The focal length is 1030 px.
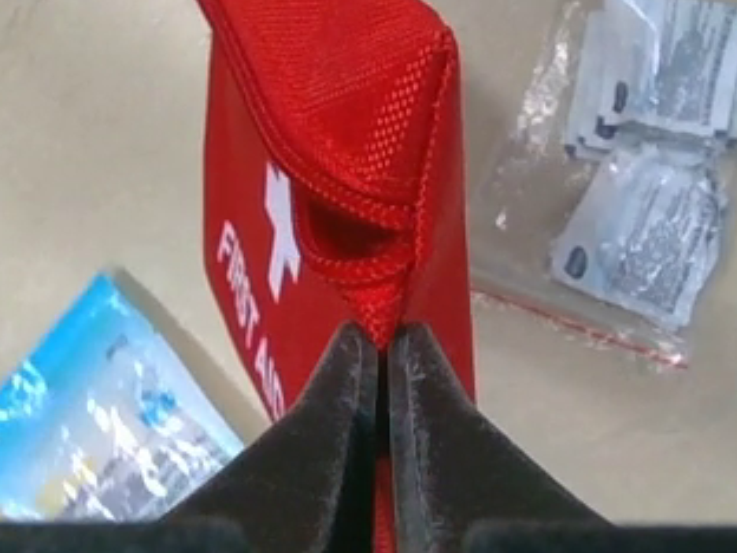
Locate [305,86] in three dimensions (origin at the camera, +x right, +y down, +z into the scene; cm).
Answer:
(-0.8, -2.5, 13.6)

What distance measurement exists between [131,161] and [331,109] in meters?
0.26

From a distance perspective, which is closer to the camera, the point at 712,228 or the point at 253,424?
the point at 712,228

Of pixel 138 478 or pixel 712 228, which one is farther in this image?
pixel 138 478

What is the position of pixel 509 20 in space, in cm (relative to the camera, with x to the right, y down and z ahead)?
(4.8, -8.8, 34.8)

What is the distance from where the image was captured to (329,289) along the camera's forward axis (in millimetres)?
148

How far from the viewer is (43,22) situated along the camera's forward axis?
0.38 m

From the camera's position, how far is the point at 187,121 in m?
0.37

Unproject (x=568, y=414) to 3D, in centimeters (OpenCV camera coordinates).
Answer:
(6.8, 4.7, 34.9)

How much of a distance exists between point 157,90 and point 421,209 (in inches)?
10.29

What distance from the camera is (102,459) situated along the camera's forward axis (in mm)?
367

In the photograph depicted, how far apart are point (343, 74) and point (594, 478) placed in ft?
0.82

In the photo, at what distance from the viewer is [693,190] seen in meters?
0.33

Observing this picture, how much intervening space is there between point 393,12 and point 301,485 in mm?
68

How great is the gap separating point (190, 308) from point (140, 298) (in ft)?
0.06

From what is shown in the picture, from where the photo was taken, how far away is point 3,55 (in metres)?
0.38

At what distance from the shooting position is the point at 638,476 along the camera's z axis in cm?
34.5

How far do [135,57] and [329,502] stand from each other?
0.32m

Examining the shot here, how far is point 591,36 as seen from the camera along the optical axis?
13.31 inches

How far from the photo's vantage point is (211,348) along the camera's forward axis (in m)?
0.37
